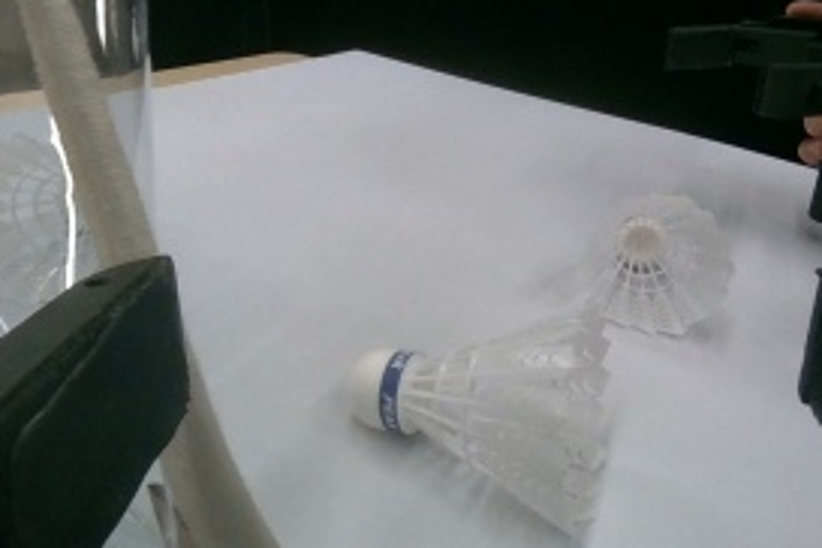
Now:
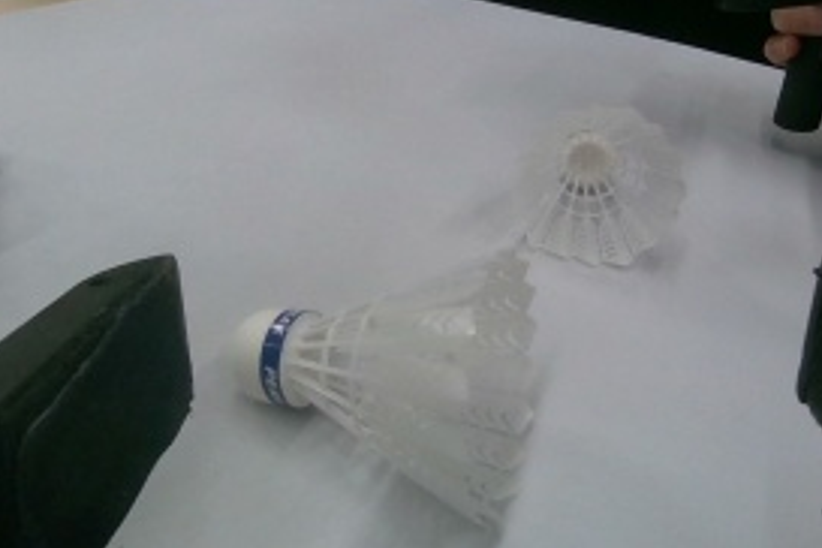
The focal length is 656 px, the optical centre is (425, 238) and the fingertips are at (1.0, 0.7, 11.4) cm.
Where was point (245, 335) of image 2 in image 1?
[364, 370]
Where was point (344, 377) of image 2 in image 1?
[453, 407]
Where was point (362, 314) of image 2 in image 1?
[469, 354]
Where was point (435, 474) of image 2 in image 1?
[534, 485]
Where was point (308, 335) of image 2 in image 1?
[421, 371]
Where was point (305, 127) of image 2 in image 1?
[387, 202]
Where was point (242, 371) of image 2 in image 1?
[362, 400]
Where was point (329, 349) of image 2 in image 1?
[441, 382]
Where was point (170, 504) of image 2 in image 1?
[302, 507]
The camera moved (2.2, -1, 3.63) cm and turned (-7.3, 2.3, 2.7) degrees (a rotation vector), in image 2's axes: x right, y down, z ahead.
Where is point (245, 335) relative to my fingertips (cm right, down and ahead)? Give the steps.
Same point in image 1: (364, 370)
Lens distortion: small
Corrected for the turn = (364, 370) rotated by (7.3, -2.3, -2.7) degrees = (343, 288)
Parallax in x = 343 − 245 = 98 px
Pixels from centre = 343 − 425 = -82 px
Depth = (focal length × move right − pixels from centre × move ahead) / parallax = (656 × 2.2 − (-82) × 3.63) / 98 = (1443.2 − (-297.66)) / 98 = 1740.86 / 98 = 17.8 cm
Right of the camera = (x − centre x) × depth / focal length = (245 − 425) × 17.8 / 656 = -4.9 cm
Down from the camera = (y − centre y) × depth / focal length = (335 − 238) × 17.8 / 656 = 2.6 cm
From the fingertips = (right, down, depth) − fingertips = (-4.9, 2.6, 17.8) − (1.0, 0.7, 11.4) = (-5.9, 1.9, 6.4) cm
Between the fingers? no
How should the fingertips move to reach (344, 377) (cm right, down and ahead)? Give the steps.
Same point in image 1: (453, 407)
Lens distortion: small
Corrected for the turn = (453, 407) rotated by (7.3, -2.3, -2.7) degrees = (432, 319)
Parallax in x = 432 − 344 = 88 px
Pixels from centre = 432 − 425 = 7 px
Depth = (focal length × move right − pixels from centre × move ahead) / parallax = (656 × 2.2 − 7 × 3.63) / 88 = (1443.2 − 25.41) / 88 = 1417.79 / 88 = 16.1 cm
Right of the camera = (x − centre x) × depth / focal length = (344 − 425) × 16.1 / 656 = -2.0 cm
Down from the camera = (y − centre y) × depth / focal length = (377 − 238) × 16.1 / 656 = 3.4 cm
From the fingertips = (right, down, depth) − fingertips = (-2.0, 3.4, 16.1) − (1.0, 0.7, 11.4) = (-3.0, 2.7, 4.7) cm
Between the fingers? no
